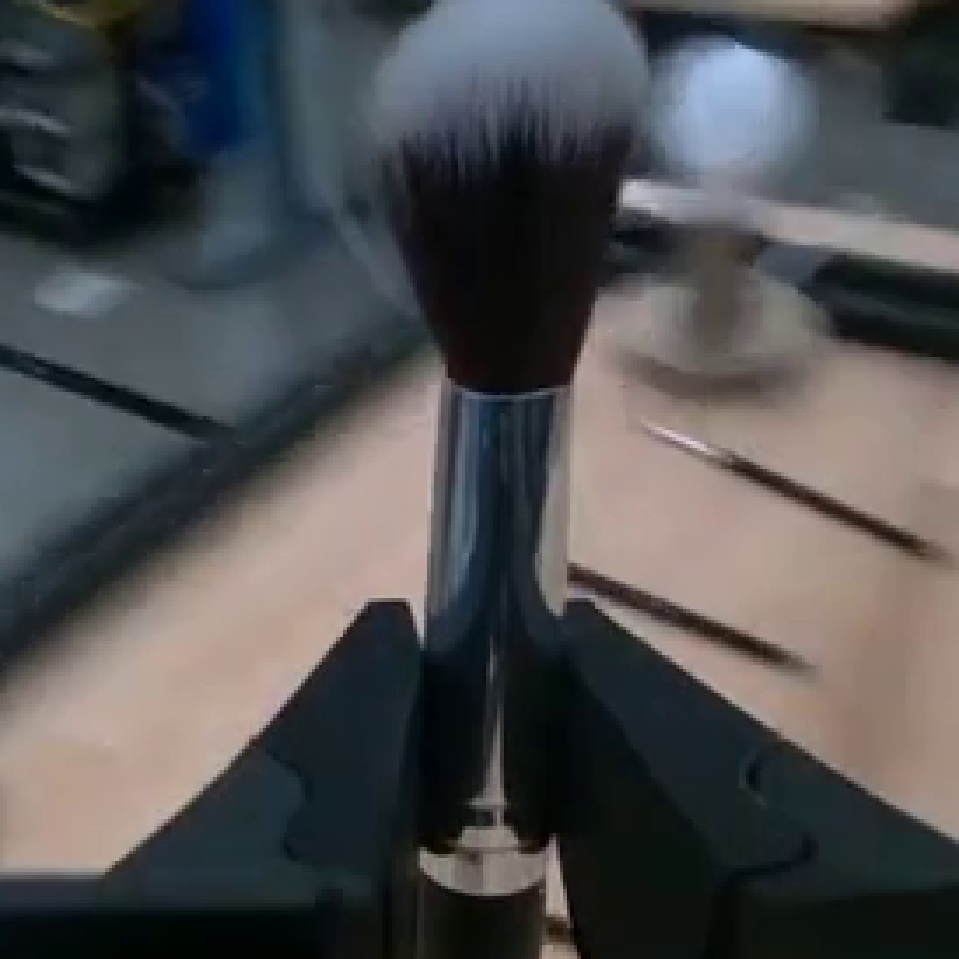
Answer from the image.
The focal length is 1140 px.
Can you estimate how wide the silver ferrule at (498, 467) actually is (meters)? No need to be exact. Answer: 0.01
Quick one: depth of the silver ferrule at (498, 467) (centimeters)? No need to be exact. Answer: 9
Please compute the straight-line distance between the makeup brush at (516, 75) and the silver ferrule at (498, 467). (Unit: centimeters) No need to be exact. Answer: 3
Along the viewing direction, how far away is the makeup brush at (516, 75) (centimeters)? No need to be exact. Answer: 8
